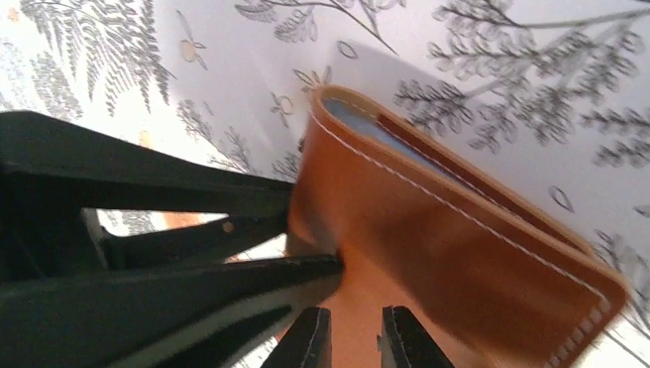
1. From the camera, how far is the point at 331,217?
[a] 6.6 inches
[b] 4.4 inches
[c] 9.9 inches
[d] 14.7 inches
b
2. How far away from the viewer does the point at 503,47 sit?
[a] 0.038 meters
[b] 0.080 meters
b
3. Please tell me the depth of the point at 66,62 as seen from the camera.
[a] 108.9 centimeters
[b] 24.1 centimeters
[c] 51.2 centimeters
b
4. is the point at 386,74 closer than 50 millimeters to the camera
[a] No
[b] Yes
a
